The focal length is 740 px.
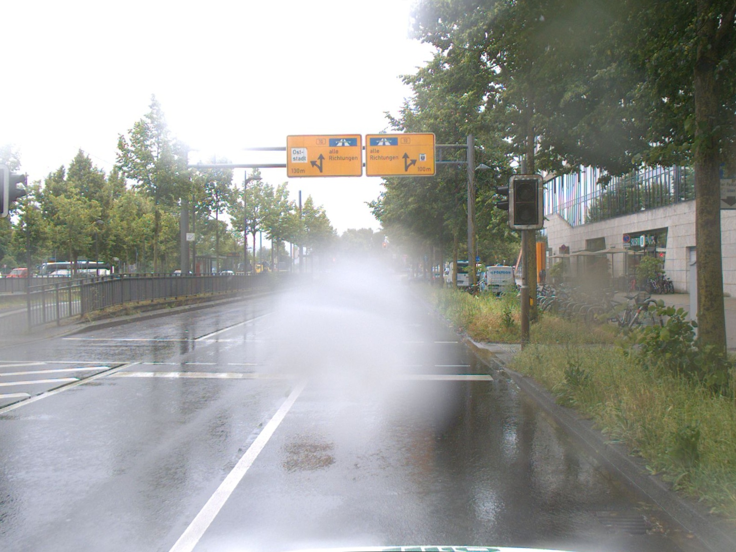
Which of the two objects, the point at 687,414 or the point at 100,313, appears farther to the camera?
the point at 100,313

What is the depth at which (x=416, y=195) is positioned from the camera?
38.7m

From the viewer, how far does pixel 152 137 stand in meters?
27.0

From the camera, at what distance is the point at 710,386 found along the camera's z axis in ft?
22.1

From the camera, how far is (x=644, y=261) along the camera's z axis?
42324mm

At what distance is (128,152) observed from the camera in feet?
88.5

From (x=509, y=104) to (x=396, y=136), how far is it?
13.4 m

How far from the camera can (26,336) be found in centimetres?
1649

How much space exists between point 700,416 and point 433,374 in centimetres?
532

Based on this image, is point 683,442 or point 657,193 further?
point 657,193

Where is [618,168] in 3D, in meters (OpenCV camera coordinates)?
(5.70, -2.33, 16.62)

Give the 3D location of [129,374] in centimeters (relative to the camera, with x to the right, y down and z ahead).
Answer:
(-343, 135, 1090)

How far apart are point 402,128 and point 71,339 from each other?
955 inches

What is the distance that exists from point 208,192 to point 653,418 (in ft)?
107

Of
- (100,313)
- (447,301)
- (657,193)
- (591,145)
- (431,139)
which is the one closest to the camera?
(657,193)

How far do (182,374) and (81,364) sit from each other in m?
2.22

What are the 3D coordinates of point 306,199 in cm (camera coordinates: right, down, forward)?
(-641, -754, 7734)

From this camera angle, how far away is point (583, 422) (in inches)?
282

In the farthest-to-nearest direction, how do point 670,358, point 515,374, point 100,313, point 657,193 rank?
point 100,313
point 657,193
point 515,374
point 670,358

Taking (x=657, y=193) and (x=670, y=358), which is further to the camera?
(x=657, y=193)

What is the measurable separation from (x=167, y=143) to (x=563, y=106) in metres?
15.0

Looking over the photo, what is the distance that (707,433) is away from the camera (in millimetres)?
4943

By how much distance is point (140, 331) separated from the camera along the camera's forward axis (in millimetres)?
18011
